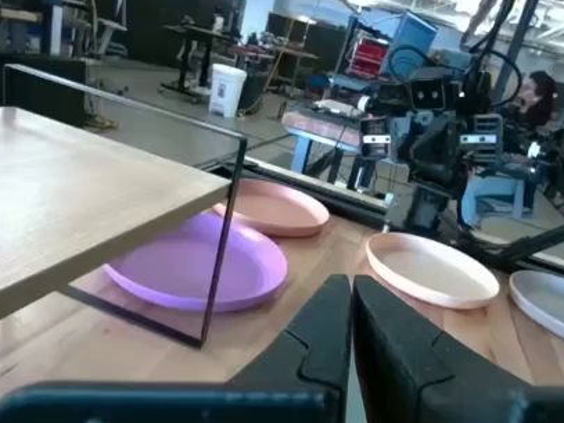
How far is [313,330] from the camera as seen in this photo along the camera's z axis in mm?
73

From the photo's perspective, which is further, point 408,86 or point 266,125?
point 266,125

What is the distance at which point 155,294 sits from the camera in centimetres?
39.9

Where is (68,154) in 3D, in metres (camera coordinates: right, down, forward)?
(-0.136, -0.036, 0.297)

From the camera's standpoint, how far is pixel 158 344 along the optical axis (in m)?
0.367

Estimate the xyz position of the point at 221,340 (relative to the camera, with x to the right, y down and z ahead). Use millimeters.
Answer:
(-52, 111, 389)

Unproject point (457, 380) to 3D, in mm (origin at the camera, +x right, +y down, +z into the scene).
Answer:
(23, 22, 57)

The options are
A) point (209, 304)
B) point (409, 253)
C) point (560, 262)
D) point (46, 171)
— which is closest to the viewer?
point (46, 171)

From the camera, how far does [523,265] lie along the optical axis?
0.701m

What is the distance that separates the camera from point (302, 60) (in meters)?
5.086

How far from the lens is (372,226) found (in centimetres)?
74.9

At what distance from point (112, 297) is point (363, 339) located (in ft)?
1.221

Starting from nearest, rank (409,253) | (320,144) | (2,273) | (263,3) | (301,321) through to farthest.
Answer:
(301,321)
(2,273)
(409,253)
(320,144)
(263,3)

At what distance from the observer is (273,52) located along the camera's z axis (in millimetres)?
5025

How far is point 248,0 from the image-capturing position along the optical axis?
4997 mm

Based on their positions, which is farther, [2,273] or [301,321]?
[2,273]

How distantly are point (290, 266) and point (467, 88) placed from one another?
1.127 ft

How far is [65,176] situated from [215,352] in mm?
188

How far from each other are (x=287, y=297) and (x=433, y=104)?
316mm

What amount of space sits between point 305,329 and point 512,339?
517 mm

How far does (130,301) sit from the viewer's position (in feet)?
1.358

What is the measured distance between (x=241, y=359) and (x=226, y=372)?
21 mm

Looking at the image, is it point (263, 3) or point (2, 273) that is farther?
point (263, 3)
